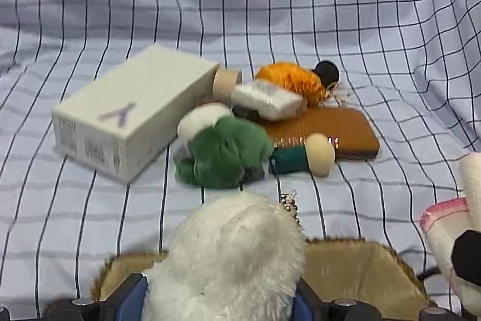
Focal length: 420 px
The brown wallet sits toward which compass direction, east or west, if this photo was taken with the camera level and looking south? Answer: west
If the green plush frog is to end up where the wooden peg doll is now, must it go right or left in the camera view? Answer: right
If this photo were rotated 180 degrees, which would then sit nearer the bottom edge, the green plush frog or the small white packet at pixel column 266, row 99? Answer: the small white packet
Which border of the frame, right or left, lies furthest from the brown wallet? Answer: left
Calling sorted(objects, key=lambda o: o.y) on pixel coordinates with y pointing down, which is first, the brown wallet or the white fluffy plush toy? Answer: the brown wallet
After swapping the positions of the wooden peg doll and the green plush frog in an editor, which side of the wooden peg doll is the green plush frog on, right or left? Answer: right
